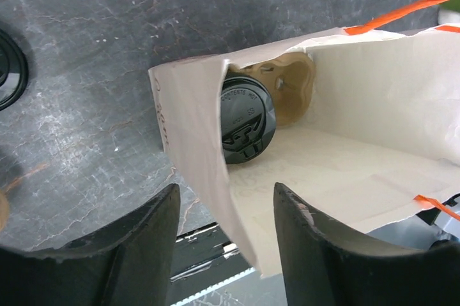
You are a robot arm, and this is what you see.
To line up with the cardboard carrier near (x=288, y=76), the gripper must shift right.
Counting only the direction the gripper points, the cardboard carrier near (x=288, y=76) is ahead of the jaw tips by 25.9 cm.
